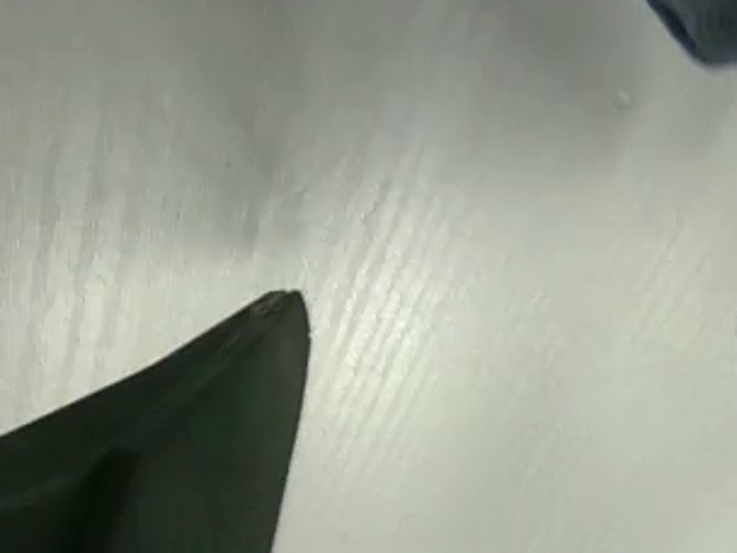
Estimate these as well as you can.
the spot at pixel (379, 200) z-depth - 16.2 centimetres
the spot at pixel (61, 275) distance from viewpoint - 16.5 centimetres
true distance the spot at pixel (379, 200) to the spot at pixel (158, 512) - 7.7 centimetres
